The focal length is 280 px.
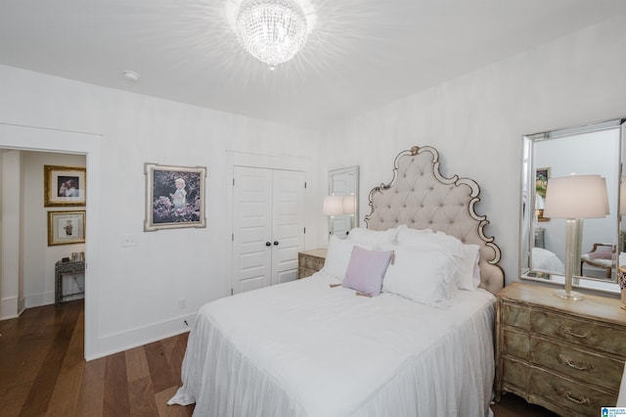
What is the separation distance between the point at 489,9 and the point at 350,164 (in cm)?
219

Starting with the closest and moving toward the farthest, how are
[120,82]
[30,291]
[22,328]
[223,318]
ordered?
[223,318] < [120,82] < [22,328] < [30,291]

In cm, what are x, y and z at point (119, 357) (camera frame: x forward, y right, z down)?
(261, -183, 141)

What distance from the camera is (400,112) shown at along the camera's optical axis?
9.95 feet

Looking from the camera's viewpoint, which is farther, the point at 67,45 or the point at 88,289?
the point at 88,289

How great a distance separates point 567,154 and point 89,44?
3.52 metres

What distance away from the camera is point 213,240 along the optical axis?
331cm

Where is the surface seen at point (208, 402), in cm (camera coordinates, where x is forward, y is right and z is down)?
(167, -63, 118)

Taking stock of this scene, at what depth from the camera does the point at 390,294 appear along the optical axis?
210cm

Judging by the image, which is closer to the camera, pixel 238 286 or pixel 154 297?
pixel 154 297

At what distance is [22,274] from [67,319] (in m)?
0.99

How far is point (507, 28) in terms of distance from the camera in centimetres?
183

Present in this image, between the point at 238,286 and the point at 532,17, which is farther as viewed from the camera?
the point at 238,286

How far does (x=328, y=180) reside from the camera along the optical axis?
4.06 meters

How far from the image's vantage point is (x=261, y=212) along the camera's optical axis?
3684 mm

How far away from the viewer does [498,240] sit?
2.29 meters

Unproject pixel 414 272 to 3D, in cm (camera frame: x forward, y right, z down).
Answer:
(200, 74, 47)

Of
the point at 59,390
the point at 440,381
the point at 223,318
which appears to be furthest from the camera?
the point at 59,390

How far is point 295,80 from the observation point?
2.56 m

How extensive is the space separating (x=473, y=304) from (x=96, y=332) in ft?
10.8

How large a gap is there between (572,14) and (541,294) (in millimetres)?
1796

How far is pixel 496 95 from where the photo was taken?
2305 mm

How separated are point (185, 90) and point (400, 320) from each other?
281 centimetres
